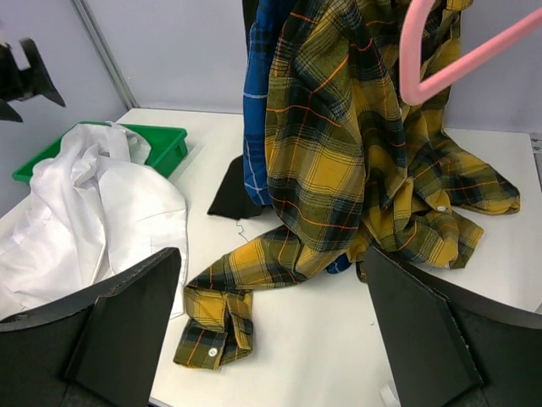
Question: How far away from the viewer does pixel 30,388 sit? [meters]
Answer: about 0.062 meters

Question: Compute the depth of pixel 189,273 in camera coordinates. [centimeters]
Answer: about 58.4 centimeters

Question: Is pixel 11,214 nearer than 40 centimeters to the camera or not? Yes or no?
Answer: no

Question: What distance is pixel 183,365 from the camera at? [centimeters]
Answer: about 45.6 centimeters

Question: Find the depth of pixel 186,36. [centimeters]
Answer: about 86.8 centimeters

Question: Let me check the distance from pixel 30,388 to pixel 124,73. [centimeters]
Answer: about 116.4 centimeters

